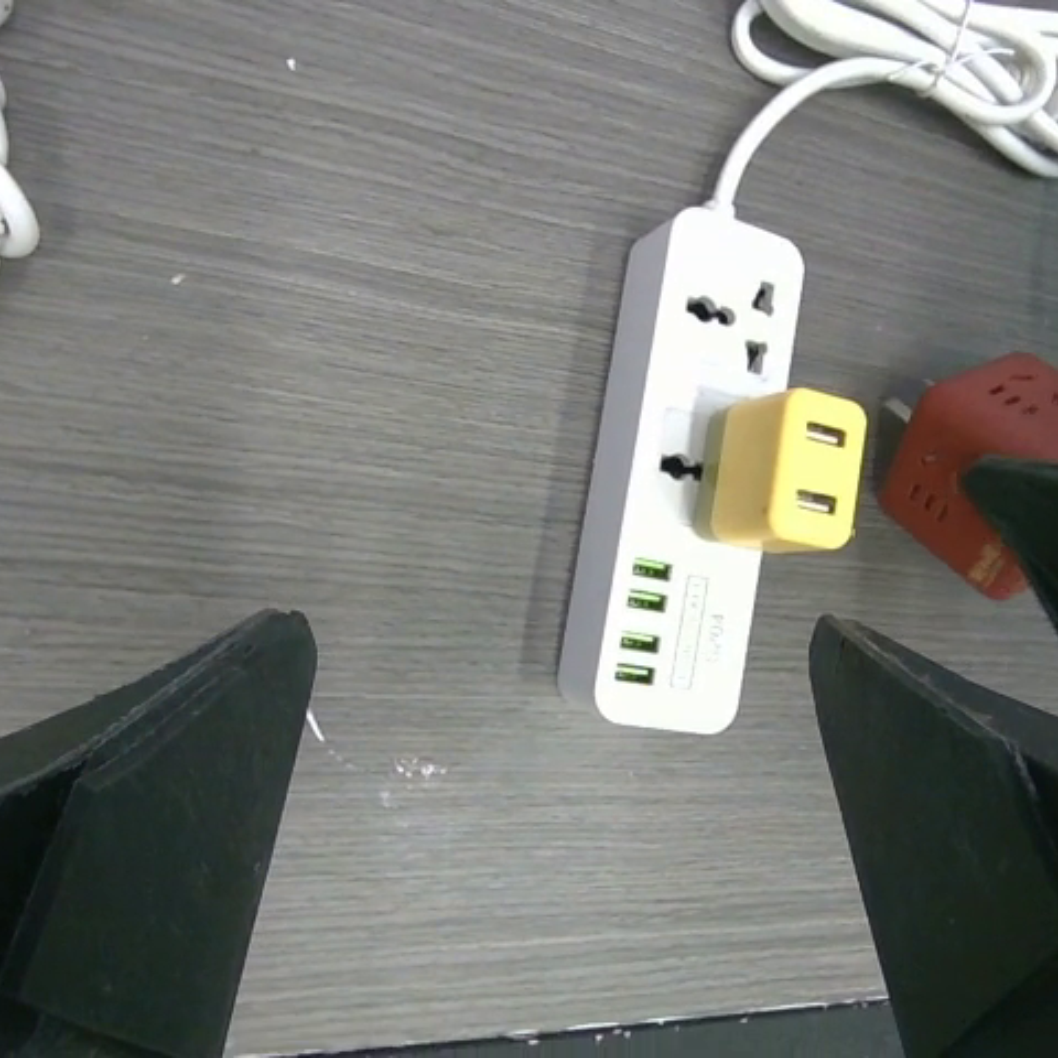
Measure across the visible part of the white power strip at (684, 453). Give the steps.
Actual span ≈ 15.8 cm
Edge pixels: (642, 727), (722, 212)
Span in pixels = √((722 - 642)² + (727 - 212)²) = 521 px
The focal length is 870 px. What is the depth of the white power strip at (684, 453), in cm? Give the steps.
Depth = focal length × actual span / span in pixels = 870 × 15.8 / 521 = 26.4 cm
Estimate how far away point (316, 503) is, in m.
0.251
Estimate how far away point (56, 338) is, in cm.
22.8
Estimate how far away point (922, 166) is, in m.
0.334
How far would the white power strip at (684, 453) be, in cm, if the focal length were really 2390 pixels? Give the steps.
Depth = focal length × actual span / span in pixels = 2390 × 15.8 / 521 = 72.5 cm
